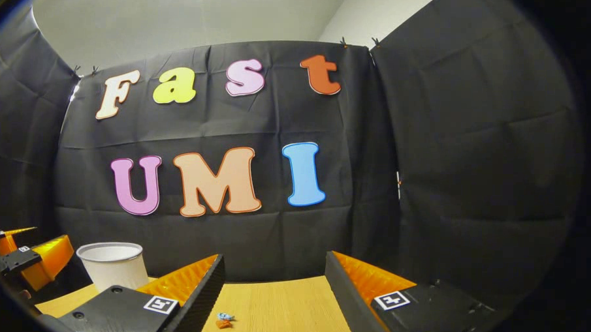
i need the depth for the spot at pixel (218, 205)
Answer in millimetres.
912 mm
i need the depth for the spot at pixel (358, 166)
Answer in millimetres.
1065 mm
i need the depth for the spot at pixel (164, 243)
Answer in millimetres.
814 mm
